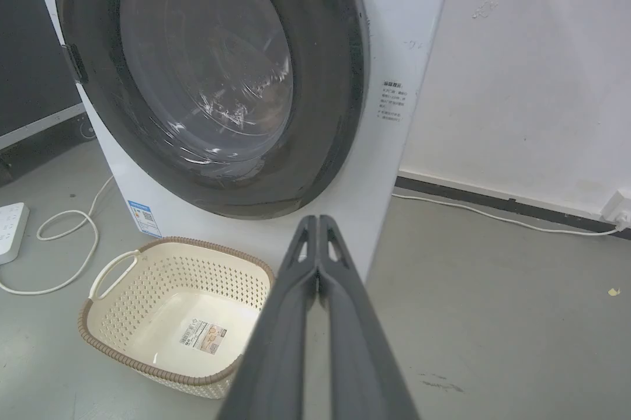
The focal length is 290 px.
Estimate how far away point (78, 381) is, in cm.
50.8
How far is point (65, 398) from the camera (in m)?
0.484
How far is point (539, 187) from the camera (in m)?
0.846
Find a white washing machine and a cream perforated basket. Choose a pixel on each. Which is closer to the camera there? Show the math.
White washing machine: at (250, 94), depth ≈ 45.5 cm
Cream perforated basket: at (170, 319), depth ≈ 60.3 cm
Compare the depths: 45.5 < 60.3
Closer: white washing machine
